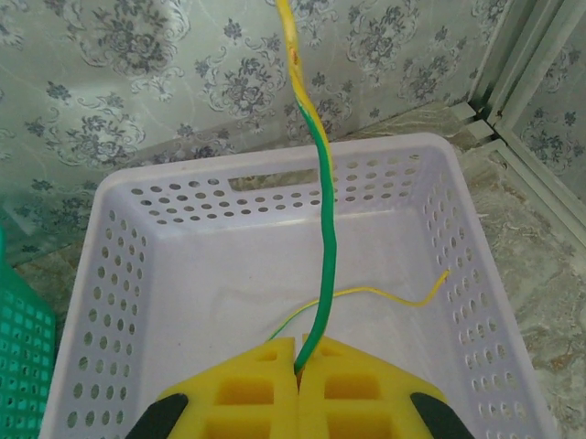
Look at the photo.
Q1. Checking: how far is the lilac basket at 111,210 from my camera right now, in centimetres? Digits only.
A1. 25.9

